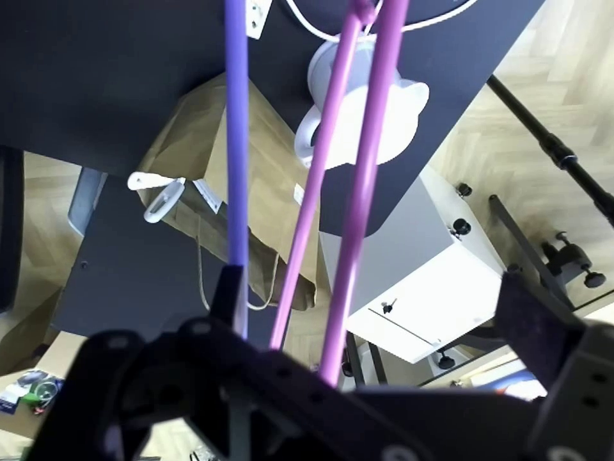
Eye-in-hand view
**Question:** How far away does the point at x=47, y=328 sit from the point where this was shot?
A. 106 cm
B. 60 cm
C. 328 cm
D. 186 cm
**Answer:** D. 186 cm

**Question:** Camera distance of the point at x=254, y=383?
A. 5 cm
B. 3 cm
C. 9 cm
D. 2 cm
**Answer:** C. 9 cm

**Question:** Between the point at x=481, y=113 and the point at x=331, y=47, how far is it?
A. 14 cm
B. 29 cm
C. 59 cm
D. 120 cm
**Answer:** D. 120 cm

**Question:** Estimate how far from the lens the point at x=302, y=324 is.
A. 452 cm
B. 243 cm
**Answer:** B. 243 cm

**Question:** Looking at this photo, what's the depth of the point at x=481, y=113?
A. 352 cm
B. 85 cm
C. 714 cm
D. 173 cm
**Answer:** D. 173 cm

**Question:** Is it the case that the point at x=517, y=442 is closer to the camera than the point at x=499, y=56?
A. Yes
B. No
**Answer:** A. Yes

